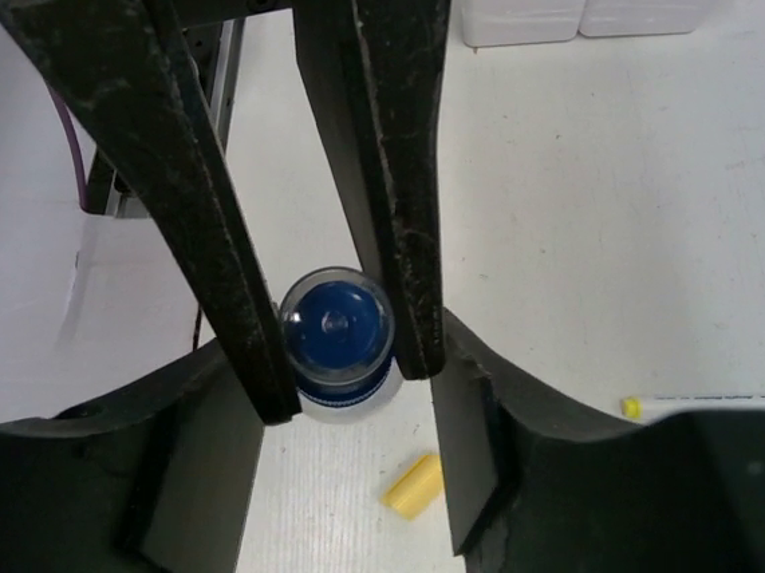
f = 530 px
Question: How far away along the pointing direction is the yellow cap at (418,486) from the gripper fingertips?
Answer: 0.008 meters

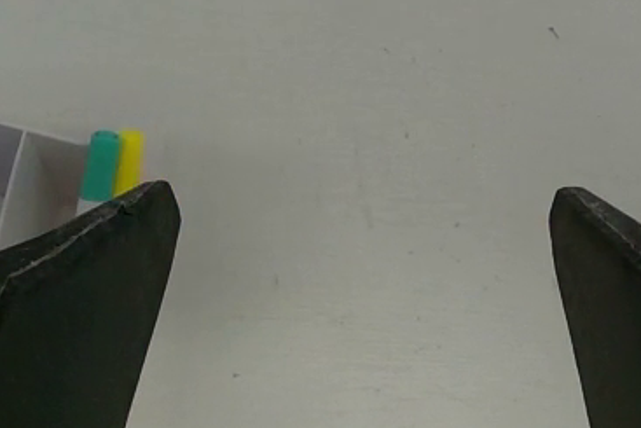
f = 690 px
Question: How far away along the pointing direction is the yellow cap at (131,151) from the gripper fingertips?
Answer: 0.100 meters

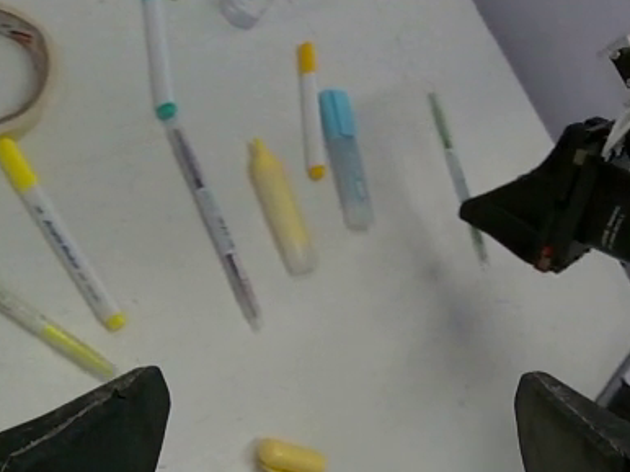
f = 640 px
Question: How far away along the pointing direction is the yellow highlighter at (270,182) from the gripper fingertips?
Answer: 0.281 meters

